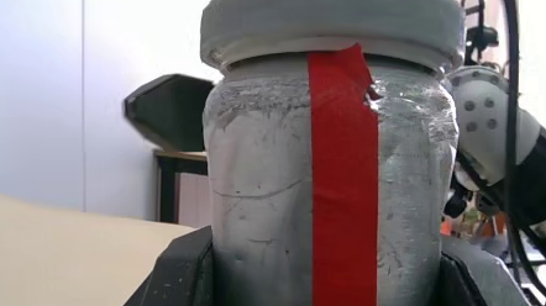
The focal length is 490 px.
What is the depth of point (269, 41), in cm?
7.3
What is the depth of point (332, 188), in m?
0.069
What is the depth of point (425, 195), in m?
0.073
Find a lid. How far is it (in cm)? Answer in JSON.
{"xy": [398, 19], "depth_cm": 7.1}
